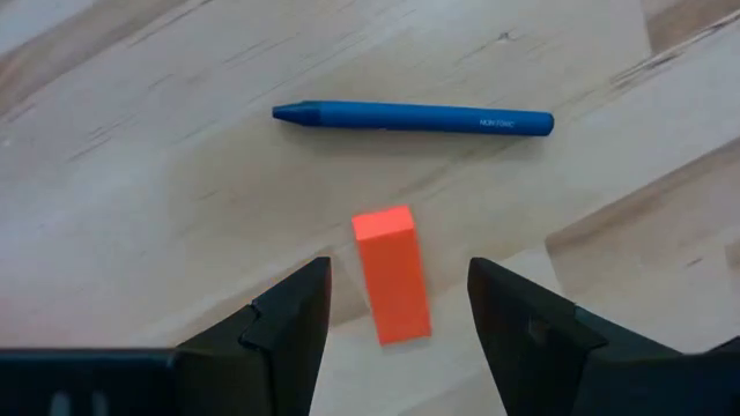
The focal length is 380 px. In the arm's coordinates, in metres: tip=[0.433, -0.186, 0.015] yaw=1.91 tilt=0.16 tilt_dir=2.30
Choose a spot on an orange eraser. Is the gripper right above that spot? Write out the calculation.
Orange eraser: pixel (391, 275)
Spot straight below the gripper: (391, 248)
Gap right in the picture ≈ 0.000 m
Gap up in the picture ≈ -0.010 m
Picture right, in the arm's axes = (cos(yaw), sin(yaw)) = (cos(1.91), sin(1.91)) = (-0.333, 0.943)
Picture up, in the arm's axes = (-sin(yaw), cos(yaw)) = (-0.943, -0.333)
Move = gap right × picture right + gap up × picture up = 0.000 × (-0.333, 0.943) + (-0.010) × (-0.943, -0.333) = (0.009, 0.003) m
Target = tip + move = (0.433, -0.186) + (0.009, 0.003) = (0.442, -0.183) m
Length of the move = √(0.009² + 0.003²) = 0.009 m
Lined up (within 0.02 m)? 0.009 < 0.02, so yes
